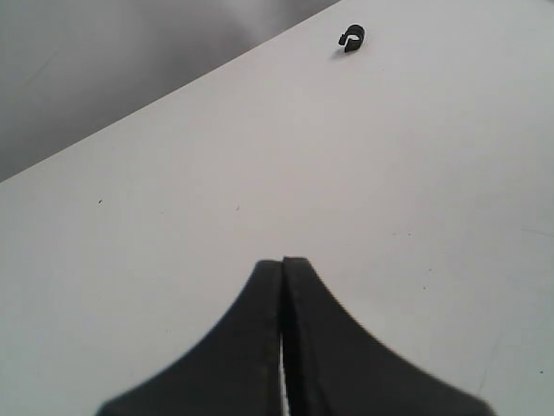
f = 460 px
The camera sees the black clip at column 353, row 39 at a depth of 49.9 cm.
Looking at the point at column 0, row 153 and the point at column 313, row 315, the one further back is the point at column 0, row 153.
The depth of the point at column 321, row 225 is 35.5 cm.
Comparing the point at column 362, row 61 with the point at column 304, row 215, the object at greater depth is the point at column 362, row 61.
The point at column 362, row 61 lies at a distance from the black clip at column 353, row 39 of about 3.3 cm.
Between the point at column 26, row 33 and the point at column 221, row 61, the one closer to the camera is the point at column 26, row 33.
